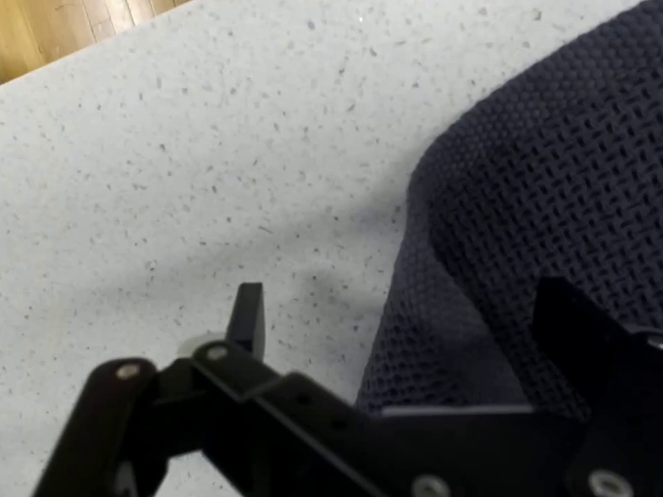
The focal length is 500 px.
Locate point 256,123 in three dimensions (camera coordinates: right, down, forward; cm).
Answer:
(-2.9, -4.8, 18.9)

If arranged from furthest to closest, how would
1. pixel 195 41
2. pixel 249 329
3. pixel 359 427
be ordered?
pixel 195 41 > pixel 249 329 > pixel 359 427

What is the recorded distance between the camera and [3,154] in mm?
232

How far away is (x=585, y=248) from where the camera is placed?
0.166 metres

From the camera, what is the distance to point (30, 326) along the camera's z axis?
0.262m

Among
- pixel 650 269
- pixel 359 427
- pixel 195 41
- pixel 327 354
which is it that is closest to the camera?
pixel 359 427

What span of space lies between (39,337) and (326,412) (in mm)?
235

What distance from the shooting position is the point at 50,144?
22.2 cm

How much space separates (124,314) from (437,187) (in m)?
0.160

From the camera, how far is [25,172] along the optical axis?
232mm

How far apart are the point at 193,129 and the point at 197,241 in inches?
1.86

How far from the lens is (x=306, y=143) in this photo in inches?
7.32

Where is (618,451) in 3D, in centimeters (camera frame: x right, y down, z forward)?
(4.3, 3.0, 7.8)

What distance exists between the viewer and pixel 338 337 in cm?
20.7

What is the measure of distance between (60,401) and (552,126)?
27.5 cm

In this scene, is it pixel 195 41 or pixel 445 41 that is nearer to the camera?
pixel 445 41

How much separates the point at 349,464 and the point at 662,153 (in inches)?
5.31

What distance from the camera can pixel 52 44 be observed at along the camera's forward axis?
4.021 ft

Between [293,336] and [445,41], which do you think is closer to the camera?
[445,41]

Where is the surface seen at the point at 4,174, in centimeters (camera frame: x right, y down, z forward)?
(-15.8, -3.6, 23.6)

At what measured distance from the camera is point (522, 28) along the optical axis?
15.5 centimetres

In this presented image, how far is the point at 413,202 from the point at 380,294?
4.1cm
